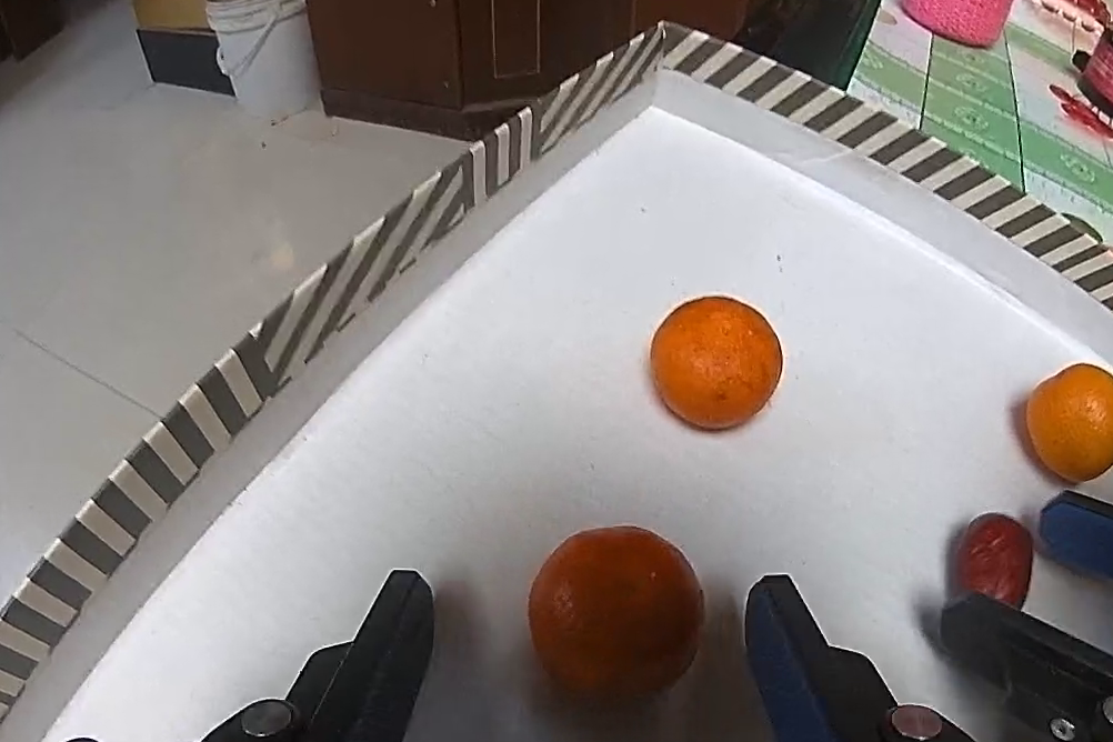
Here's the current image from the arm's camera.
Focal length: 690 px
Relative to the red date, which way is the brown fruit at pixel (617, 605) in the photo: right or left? left
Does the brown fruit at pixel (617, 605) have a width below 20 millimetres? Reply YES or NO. NO.
